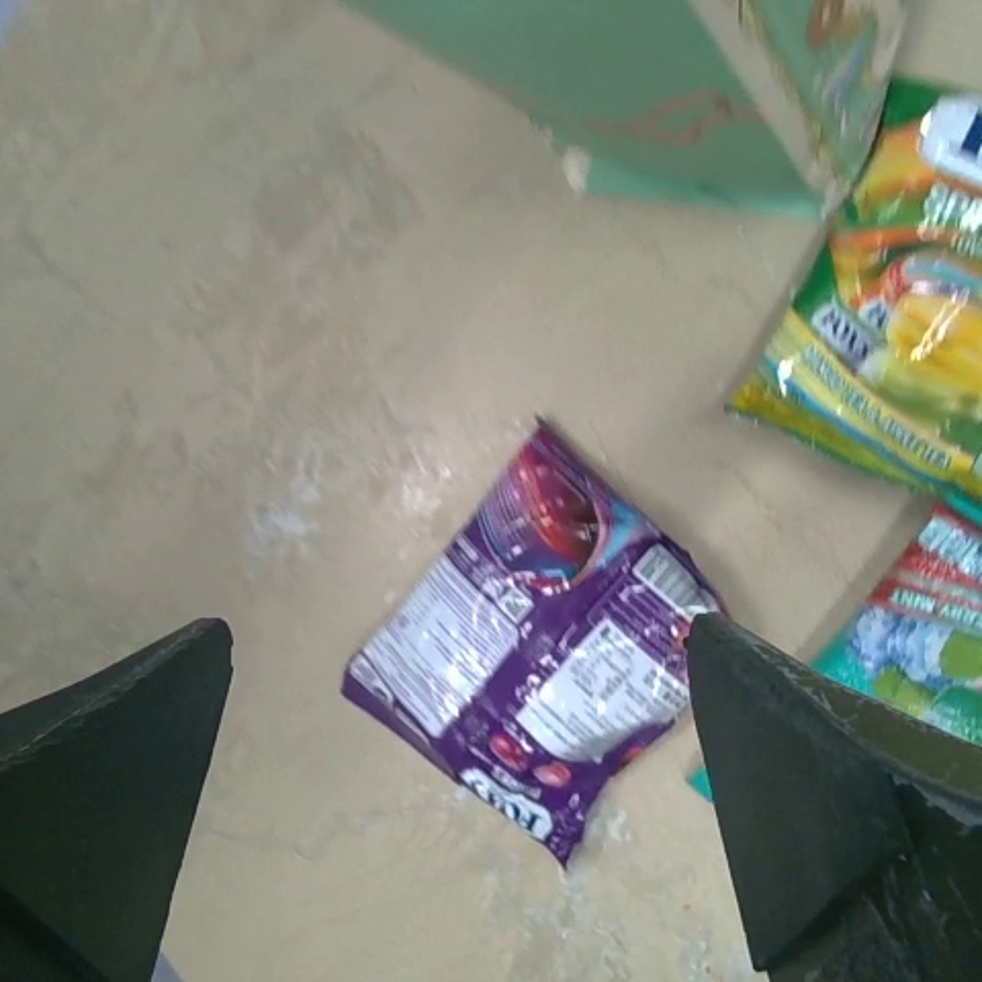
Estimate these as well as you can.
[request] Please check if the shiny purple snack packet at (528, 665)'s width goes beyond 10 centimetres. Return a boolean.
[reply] true
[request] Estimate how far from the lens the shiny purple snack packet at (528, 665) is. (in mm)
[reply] ~339 millimetres
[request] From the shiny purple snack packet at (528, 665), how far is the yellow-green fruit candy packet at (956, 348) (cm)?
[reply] ~20.8 centimetres
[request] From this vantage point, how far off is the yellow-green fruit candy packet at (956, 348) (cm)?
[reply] ~29.6 centimetres
